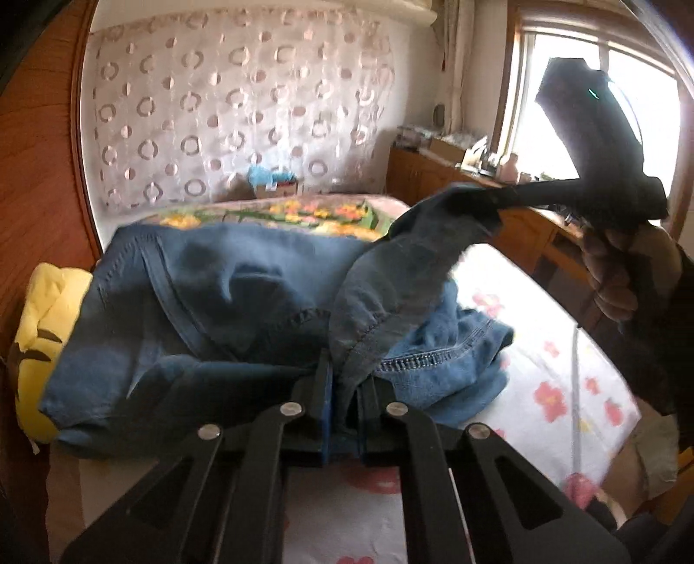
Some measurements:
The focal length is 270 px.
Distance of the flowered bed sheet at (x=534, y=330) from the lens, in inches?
12.4
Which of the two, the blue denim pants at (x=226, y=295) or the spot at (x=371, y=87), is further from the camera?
spot at (x=371, y=87)
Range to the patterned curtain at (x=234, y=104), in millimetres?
1365
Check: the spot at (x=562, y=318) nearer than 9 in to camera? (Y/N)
N
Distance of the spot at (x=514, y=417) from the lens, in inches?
8.0
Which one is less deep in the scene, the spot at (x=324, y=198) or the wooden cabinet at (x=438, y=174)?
spot at (x=324, y=198)
